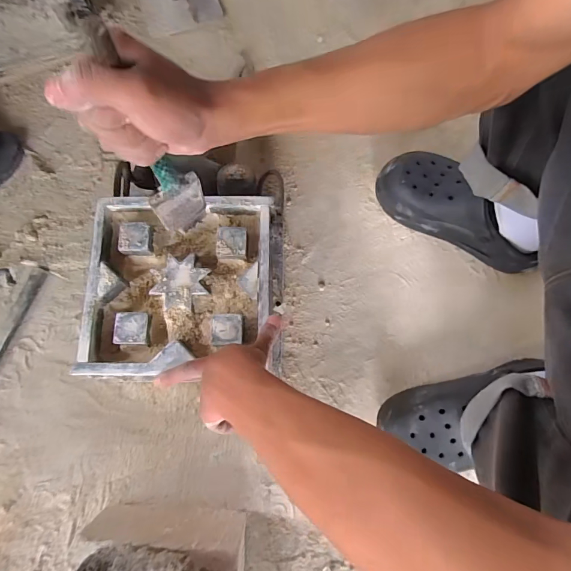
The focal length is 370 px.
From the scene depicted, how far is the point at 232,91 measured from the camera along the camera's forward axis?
25.9 centimetres

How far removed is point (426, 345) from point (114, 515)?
49.5cm

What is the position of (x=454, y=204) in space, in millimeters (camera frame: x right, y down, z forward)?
(243, -116, 524)

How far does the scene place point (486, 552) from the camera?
13.7 cm

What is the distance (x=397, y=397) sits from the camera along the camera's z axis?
20.01 inches

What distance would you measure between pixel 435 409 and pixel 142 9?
853 mm

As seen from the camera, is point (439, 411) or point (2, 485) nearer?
point (439, 411)

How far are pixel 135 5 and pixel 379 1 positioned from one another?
485 mm

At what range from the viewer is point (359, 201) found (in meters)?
0.617

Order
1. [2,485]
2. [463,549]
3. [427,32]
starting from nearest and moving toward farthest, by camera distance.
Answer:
1. [463,549]
2. [427,32]
3. [2,485]

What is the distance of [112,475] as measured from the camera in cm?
53.2

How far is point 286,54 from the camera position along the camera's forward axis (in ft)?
2.264

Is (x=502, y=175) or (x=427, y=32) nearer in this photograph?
(x=427, y=32)

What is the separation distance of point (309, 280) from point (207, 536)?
1.220 ft

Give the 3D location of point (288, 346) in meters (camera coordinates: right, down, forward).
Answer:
(0.004, 0.095, 0.568)

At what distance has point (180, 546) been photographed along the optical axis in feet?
1.400

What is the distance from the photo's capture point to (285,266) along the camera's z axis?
1.954 feet

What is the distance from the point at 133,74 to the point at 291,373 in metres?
0.439

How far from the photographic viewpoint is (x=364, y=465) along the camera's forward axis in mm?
179

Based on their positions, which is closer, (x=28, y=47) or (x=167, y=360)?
(x=167, y=360)

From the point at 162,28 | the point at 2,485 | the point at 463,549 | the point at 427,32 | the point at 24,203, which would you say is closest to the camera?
the point at 463,549

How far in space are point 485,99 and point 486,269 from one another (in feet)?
1.086

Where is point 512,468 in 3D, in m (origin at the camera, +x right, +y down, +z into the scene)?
(0.200, 0.161, 0.322)
